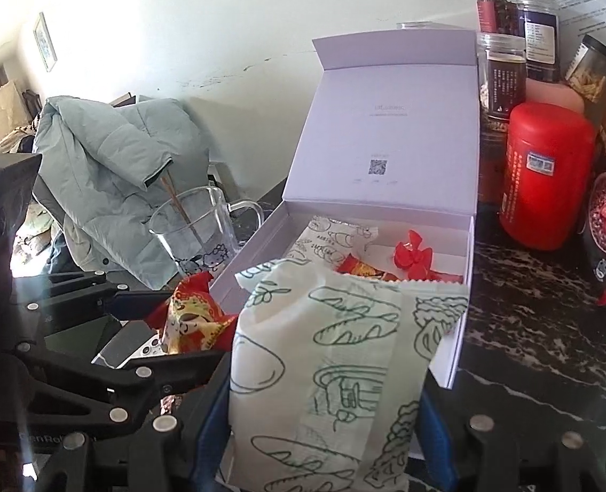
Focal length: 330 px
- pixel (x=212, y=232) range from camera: 31.8 cm
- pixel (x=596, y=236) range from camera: 23.4 cm
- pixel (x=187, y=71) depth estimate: 80.4 cm
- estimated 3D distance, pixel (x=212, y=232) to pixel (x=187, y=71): 73.1 cm
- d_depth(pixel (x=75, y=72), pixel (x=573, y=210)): 94.3 cm
